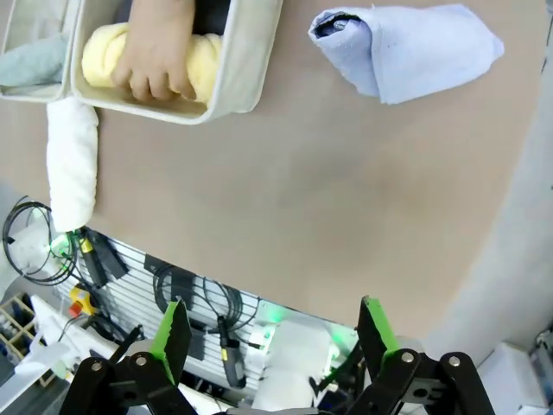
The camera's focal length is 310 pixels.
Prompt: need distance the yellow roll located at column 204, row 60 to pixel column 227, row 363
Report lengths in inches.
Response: 29 inches.

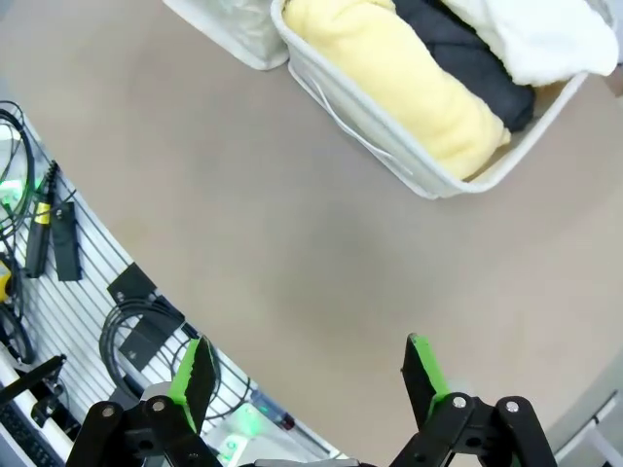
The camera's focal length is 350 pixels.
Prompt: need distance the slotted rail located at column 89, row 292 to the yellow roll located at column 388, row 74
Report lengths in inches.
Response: 25 inches.

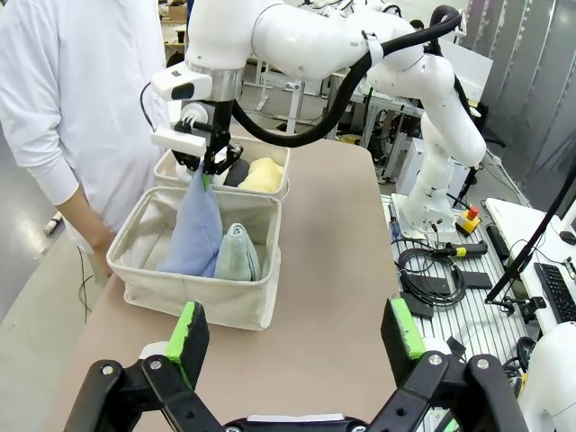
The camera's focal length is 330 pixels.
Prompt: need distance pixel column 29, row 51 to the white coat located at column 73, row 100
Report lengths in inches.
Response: 6 inches.

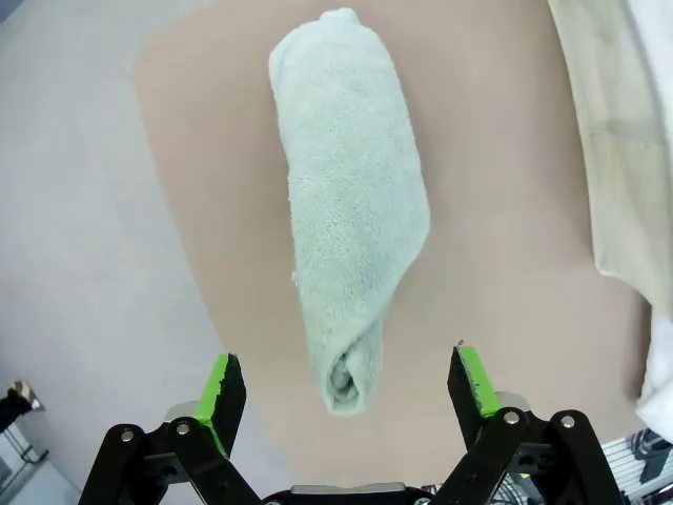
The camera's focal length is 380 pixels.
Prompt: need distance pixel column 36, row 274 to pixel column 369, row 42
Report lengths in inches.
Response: 85 inches.

